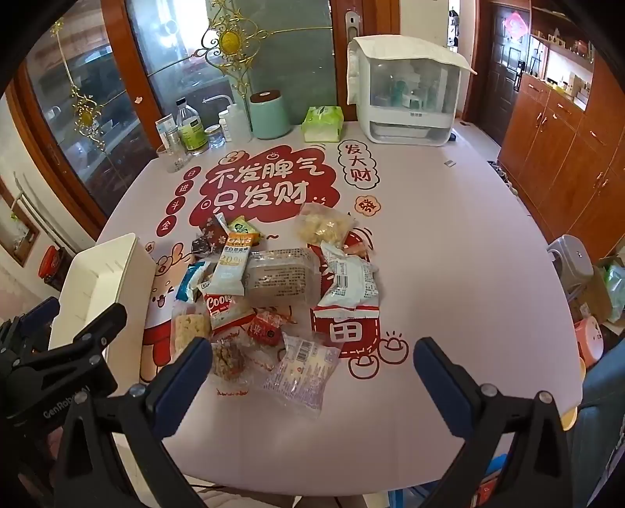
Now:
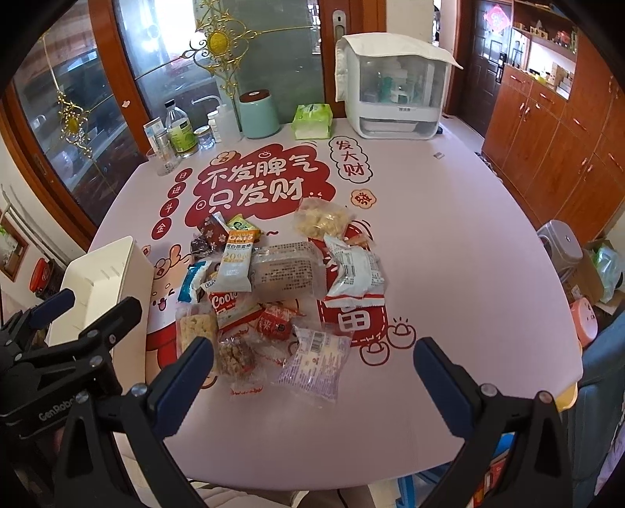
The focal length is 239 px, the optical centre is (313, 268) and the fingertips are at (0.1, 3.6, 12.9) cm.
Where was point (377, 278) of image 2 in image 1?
[371, 291]
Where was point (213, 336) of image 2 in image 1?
[206, 336]
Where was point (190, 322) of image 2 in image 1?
[185, 321]
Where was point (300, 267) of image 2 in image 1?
[294, 274]
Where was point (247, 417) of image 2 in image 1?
[232, 418]
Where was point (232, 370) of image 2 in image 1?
[220, 371]
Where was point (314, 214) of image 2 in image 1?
[314, 220]
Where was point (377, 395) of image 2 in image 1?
[363, 409]
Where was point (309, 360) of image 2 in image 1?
[294, 369]
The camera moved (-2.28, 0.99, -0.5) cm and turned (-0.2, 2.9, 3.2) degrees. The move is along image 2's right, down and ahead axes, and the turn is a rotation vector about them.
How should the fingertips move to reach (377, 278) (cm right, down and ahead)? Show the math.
Match in image 1: (371, 291)
Lens distortion: small
With the camera's turn undone = (371, 291) rotated by (0.2, -2.9, -3.2) degrees = (359, 287)
Disparity in x = 359 - 377 = -18 px
Pixels from centre = 359 - 313 = 46 px
Depth = (focal length * move right - pixels from centre * move ahead) / disparity = (239 * (-2.28) - 46 * (-0.5)) / (-18) = (-544.92 - (-23)) / (-18) = -521.92 / (-18) = 29.0 cm
Right of the camera ~ 8.0 cm
Down from the camera ~ 1.2 cm
From the fingertips = (right, down, depth) - fingertips = (8.0, 1.2, 29.0) - (0.1, 3.6, 12.9) = (7.9, -2.4, 16.1) cm
Would closing now pinch that exact spot? no
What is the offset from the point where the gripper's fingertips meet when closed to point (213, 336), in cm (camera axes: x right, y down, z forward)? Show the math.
Match in image 1: (206, 336)
Lens distortion: too large to triangulate
Depth ~ 28.7 cm
Right of the camera ~ -13.1 cm
Down from the camera ~ 8.9 cm
From the fingertips = (right, down, depth) - fingertips = (-13.1, 8.9, 28.7) - (0.1, 3.6, 12.9) = (-13.2, 5.3, 15.8) cm
Would closing now pinch that exact spot? no
